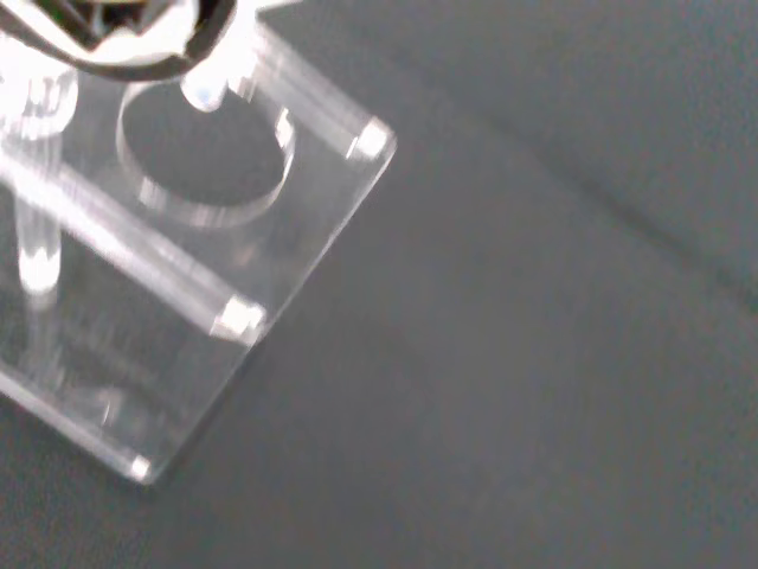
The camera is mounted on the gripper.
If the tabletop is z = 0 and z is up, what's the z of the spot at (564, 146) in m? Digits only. 0.000
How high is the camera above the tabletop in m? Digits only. 0.366
